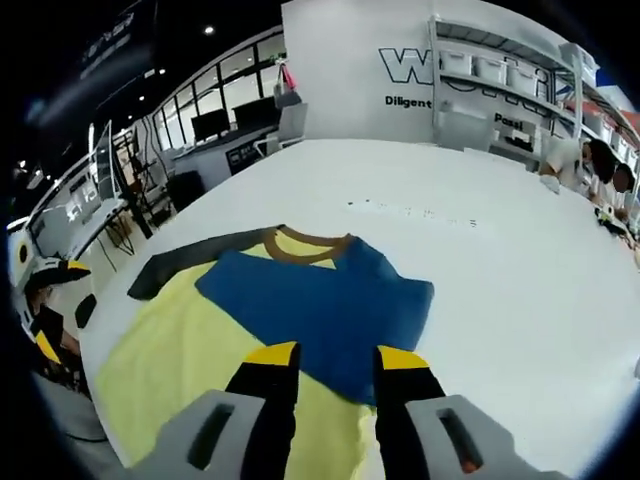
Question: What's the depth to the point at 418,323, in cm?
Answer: ~17.8 cm

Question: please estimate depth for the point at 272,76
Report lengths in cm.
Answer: ~243.2 cm

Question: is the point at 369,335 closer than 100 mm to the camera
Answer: No

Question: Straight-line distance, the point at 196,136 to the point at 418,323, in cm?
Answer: ~287.8 cm

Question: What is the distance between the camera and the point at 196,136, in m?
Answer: ~1.921 m

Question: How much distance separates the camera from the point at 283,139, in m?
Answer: ~1.860 m

